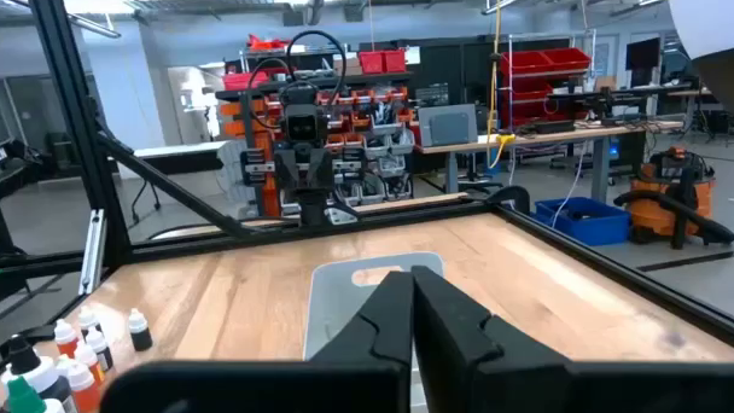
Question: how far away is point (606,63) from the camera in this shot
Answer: 477.7cm

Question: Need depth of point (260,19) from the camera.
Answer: 475.0cm

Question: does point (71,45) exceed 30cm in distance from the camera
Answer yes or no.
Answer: Yes

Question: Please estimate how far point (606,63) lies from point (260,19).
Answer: 427.5cm

